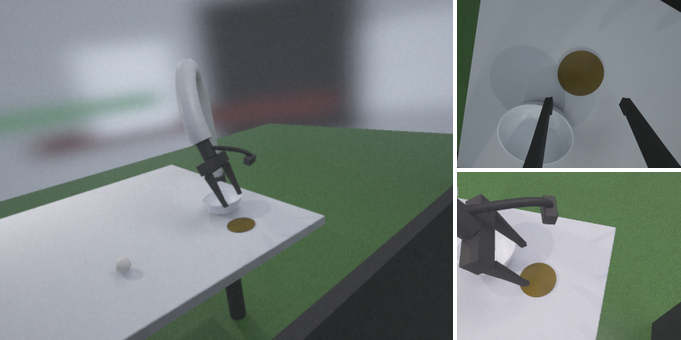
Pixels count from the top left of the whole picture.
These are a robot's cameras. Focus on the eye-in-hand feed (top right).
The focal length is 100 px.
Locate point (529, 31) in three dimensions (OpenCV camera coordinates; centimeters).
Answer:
(-7.1, -9.3, 18.1)

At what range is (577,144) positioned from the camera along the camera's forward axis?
0.260 metres

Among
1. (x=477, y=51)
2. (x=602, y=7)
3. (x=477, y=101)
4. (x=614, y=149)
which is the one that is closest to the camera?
(x=602, y=7)

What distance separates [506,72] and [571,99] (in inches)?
5.61

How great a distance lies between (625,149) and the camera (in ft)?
0.855

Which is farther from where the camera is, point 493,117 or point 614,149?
point 614,149

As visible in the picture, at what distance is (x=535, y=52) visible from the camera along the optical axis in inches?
7.57

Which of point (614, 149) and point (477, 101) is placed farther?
point (614, 149)

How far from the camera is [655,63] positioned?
0.194 metres

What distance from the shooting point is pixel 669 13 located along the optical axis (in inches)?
6.62

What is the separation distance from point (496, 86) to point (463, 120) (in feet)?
0.427

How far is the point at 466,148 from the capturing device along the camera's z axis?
27.2 centimetres

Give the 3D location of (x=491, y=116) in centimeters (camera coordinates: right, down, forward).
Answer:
(-17.9, 7.5, 23.8)

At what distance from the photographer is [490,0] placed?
16.8 centimetres

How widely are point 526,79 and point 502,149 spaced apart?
20.8 cm

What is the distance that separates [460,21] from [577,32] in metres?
1.278

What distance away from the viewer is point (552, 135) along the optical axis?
0.790ft
